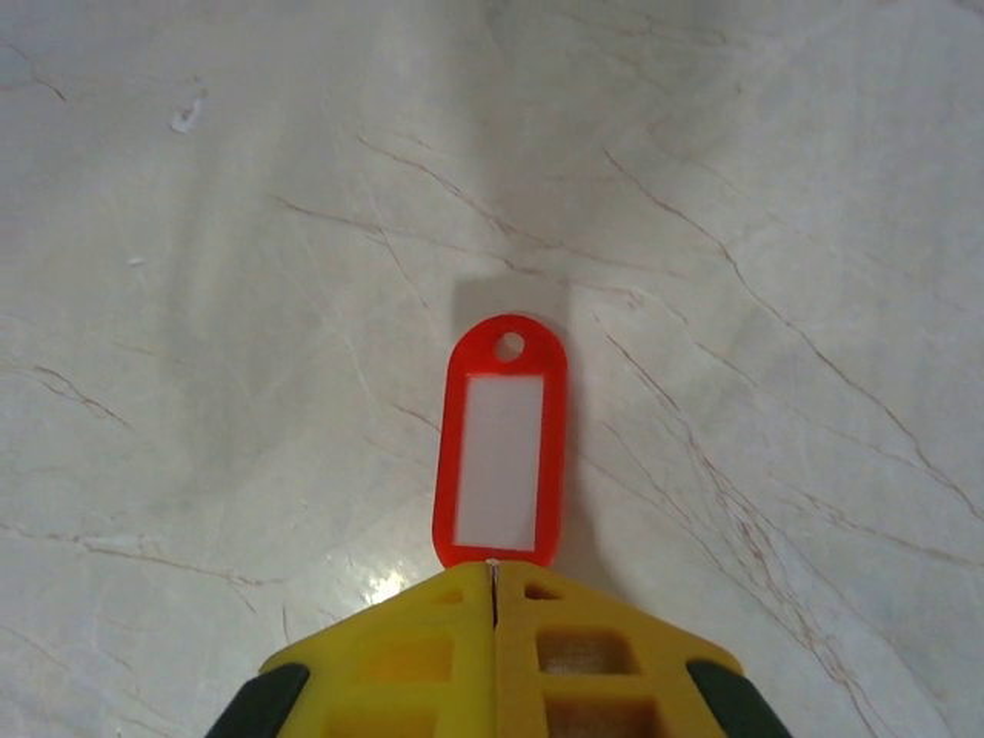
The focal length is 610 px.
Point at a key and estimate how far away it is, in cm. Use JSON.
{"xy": [500, 446], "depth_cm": 11.0}
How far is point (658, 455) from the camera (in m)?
0.11
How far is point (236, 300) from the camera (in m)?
0.13
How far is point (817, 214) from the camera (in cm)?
9.9
